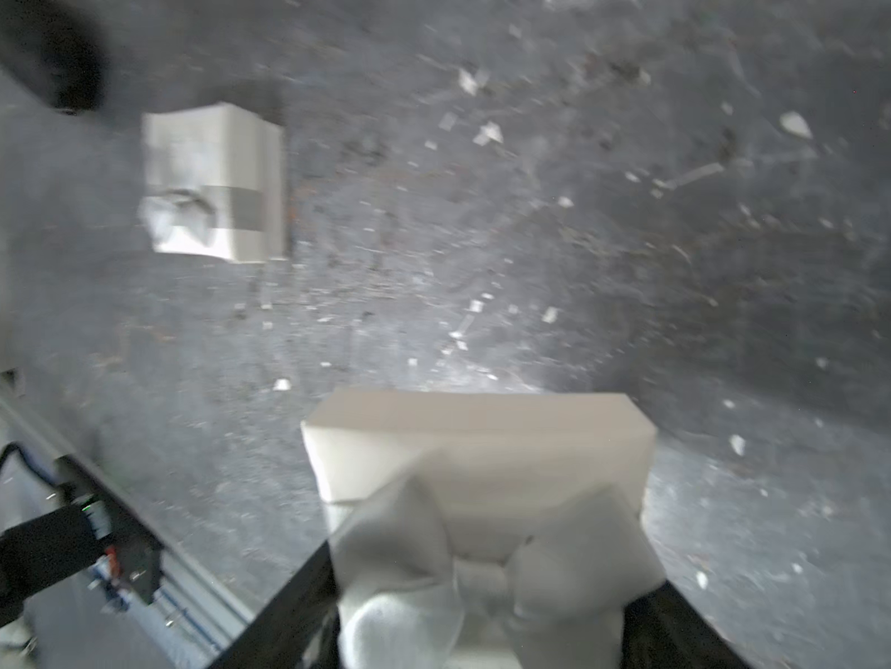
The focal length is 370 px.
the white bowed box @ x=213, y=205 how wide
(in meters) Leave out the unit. 0.081
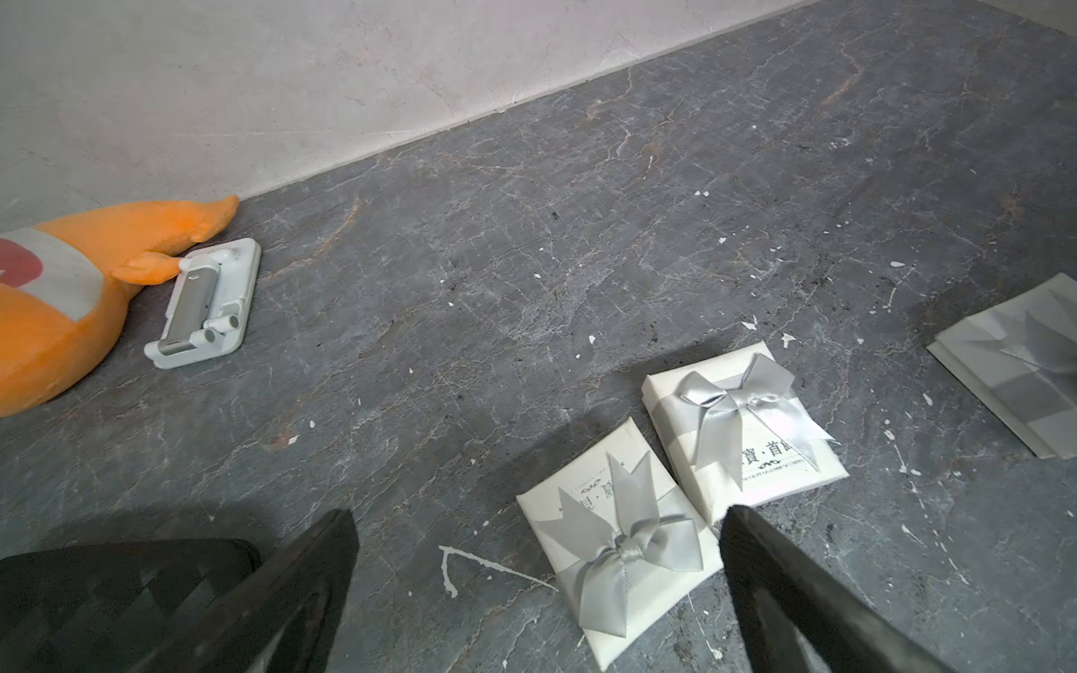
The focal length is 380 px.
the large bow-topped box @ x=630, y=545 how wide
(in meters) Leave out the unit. 0.071
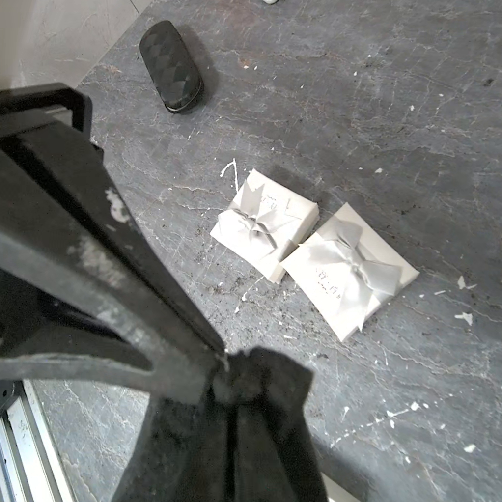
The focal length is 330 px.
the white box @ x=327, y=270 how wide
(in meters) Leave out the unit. 0.070
